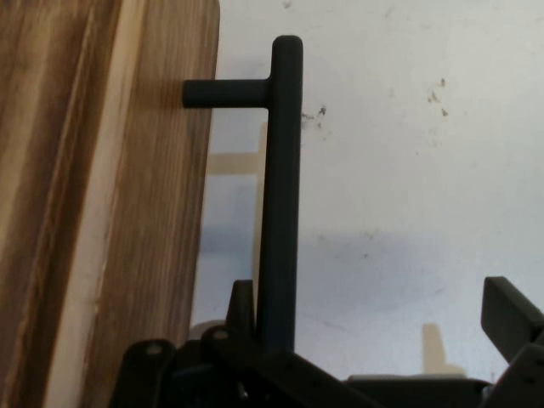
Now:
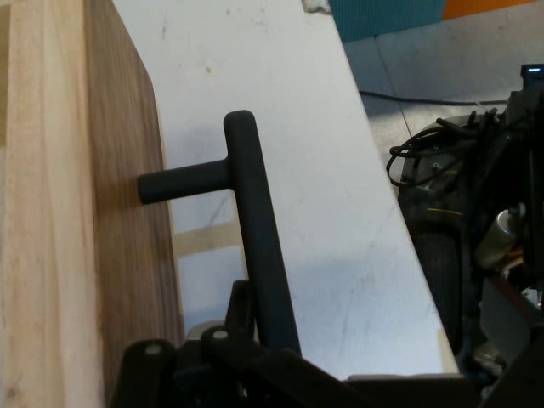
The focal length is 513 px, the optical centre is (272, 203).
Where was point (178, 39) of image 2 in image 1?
out of view
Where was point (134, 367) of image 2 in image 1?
on the gripper
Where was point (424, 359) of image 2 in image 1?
out of view
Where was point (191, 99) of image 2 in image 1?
out of view
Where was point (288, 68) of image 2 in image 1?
out of view
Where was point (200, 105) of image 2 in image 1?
out of view
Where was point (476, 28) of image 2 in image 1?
out of view
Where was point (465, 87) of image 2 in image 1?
out of view
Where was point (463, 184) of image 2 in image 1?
out of view
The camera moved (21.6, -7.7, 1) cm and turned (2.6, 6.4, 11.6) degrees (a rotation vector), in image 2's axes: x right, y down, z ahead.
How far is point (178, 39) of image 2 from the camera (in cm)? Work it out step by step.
Match in image 1: out of view, so can't triangulate
Estimated depth ≈ 33.7 cm
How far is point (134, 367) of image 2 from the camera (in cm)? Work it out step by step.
Match in image 1: it moves with the camera, so can't triangulate
Estimated depth ≈ 11.5 cm
